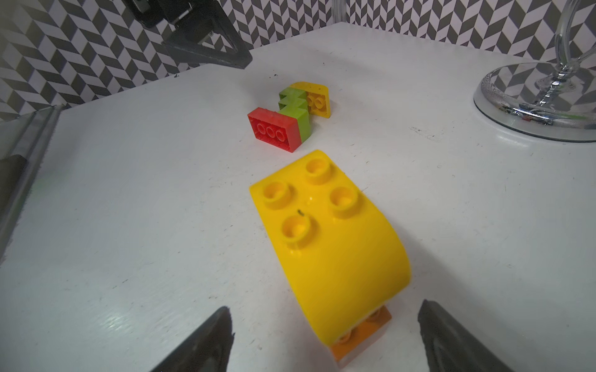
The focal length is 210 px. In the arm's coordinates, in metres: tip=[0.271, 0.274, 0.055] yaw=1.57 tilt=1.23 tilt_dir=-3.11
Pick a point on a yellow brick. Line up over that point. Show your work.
Yellow brick: pixel (331, 241)
Where the gripper would land: (321, 334)
Gap right in the image: about 0.007 m
Gap up in the image: about 0.007 m
Image right, in the arm's axes = (cos(yaw), sin(yaw)) = (cos(1.57), sin(1.57)) = (0.001, 1.000)
Image up, in the arm's axes = (-sin(yaw), cos(yaw)) = (-1.000, 0.001)
Move = gap right * image right + gap up * image up = 0.007 * (0.001, 1.000) + 0.007 * (-1.000, 0.001) = (-0.007, 0.007) m
Target = tip + move = (0.271, 0.274) + (-0.007, 0.007) = (0.264, 0.281) m
Distance to move = sqrt((-0.007)^2 + 0.007^2) = 0.010 m
Lined up to begin with (within 0.02 m)? 0.010 < 0.02, so yes
